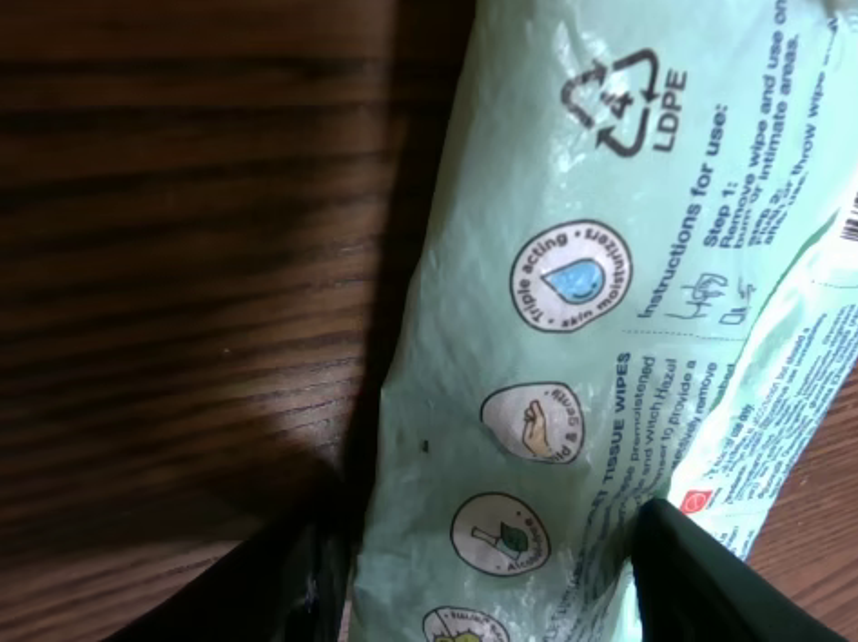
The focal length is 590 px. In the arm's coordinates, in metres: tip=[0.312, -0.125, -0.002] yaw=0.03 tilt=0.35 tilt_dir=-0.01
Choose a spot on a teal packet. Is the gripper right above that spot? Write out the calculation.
Teal packet: at (715, 140)
Spot straight below the gripper: (474, 525)
Offset right in the image ≈ 0.021 m
Offset up in the image ≈ 0.061 m
Image right, in the arm's axes = (cos(yaw), sin(yaw)) = (cos(0.03), sin(0.03)) = (1.000, 0.030)
Image up, in the arm's axes = (-sin(yaw), cos(yaw)) = (-0.030, 1.000)
Move = offset right × image right + offset up × image up = 0.021 × (1.000, 0.030) + 0.061 × (-0.030, 1.000) = (0.019, 0.062) m
New position = tip + move = (0.312, -0.125) + (0.019, 0.062) = (0.331, -0.063) m
Length of the move = √(0.019² + 0.062²) = 0.065 m
Lined up (within 0.02 m)? 0.065 ≥ 0.02, so no
